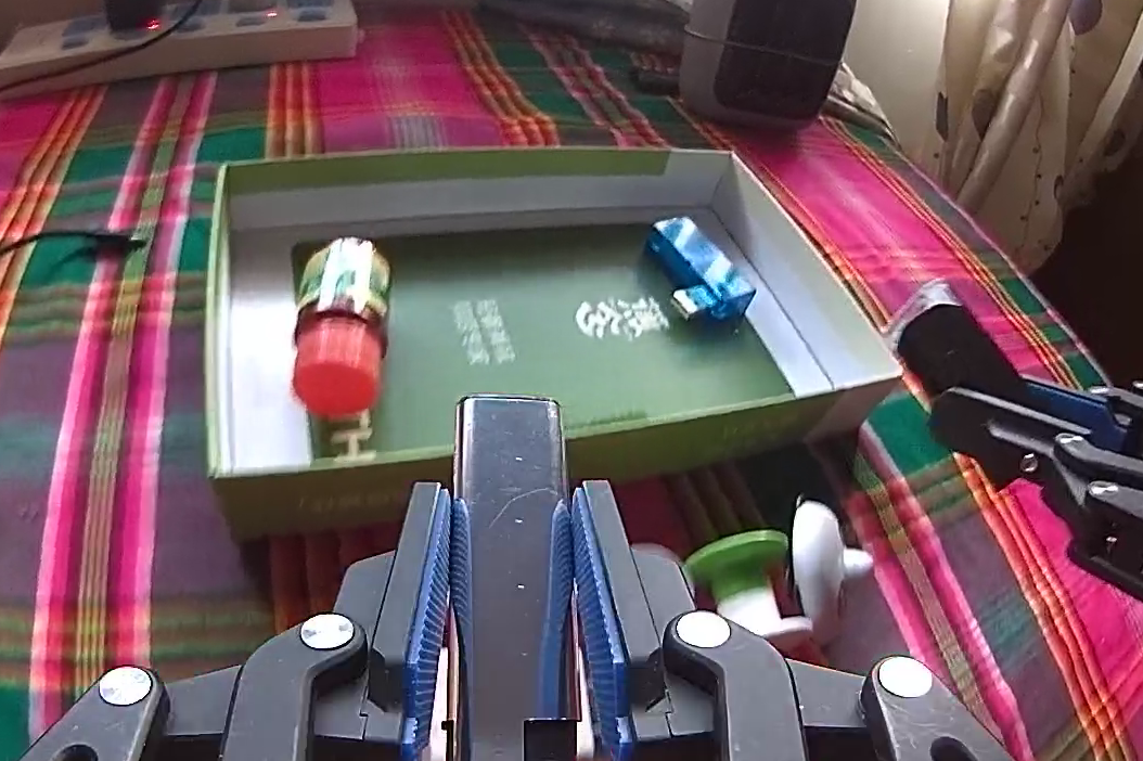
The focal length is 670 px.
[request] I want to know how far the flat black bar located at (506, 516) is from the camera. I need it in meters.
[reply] Approximately 0.117 meters.
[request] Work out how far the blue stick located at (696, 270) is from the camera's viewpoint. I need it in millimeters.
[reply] I'd estimate 273 millimeters.
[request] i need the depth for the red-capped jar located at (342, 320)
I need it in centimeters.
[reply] Close to 20.1 centimeters.
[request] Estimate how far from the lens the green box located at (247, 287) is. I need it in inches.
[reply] It's about 9.7 inches away.
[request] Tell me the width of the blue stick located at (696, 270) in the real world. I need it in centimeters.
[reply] I'd say 2.9 centimeters.
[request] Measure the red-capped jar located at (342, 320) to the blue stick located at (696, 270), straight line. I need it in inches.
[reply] Somewhere around 5.9 inches.
